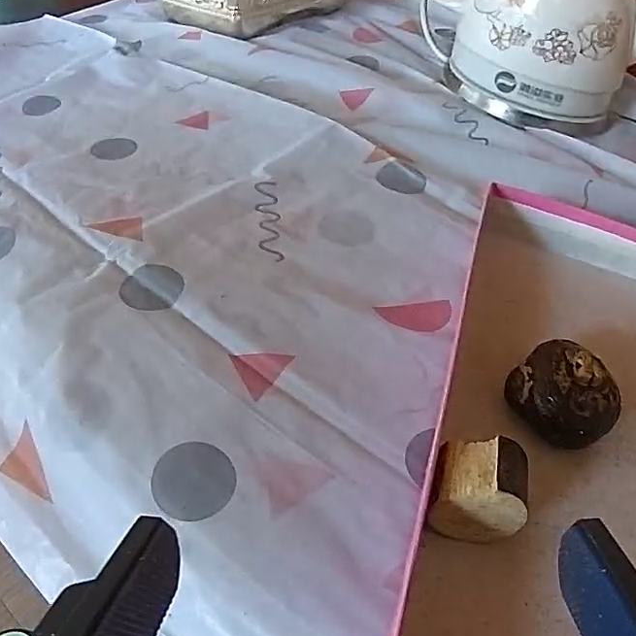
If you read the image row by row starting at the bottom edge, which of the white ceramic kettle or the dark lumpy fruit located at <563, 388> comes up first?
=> The dark lumpy fruit.
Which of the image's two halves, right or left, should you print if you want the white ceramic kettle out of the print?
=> Left.
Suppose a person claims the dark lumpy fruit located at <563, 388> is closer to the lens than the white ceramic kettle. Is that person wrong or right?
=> Right.
